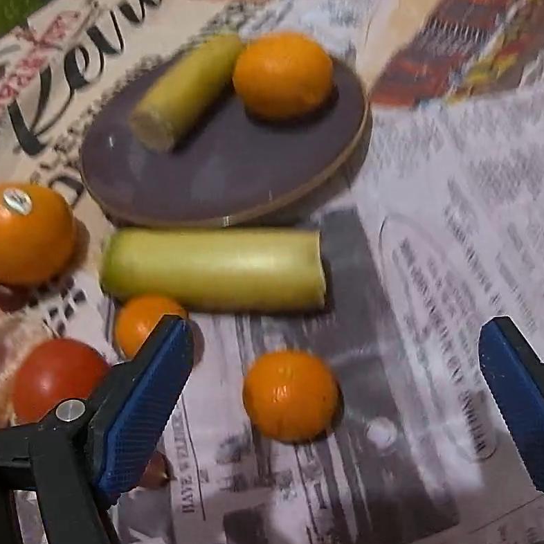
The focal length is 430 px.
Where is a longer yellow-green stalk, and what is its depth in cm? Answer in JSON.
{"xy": [215, 268], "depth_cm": 18.1}
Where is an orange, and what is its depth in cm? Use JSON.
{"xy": [283, 74], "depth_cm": 24.9}
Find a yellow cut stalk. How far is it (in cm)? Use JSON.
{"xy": [184, 91], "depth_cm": 26.1}
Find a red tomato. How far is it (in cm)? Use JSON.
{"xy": [59, 378], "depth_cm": 12.9}
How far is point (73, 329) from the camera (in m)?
0.185
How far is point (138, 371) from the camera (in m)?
0.082
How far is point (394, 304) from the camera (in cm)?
19.5
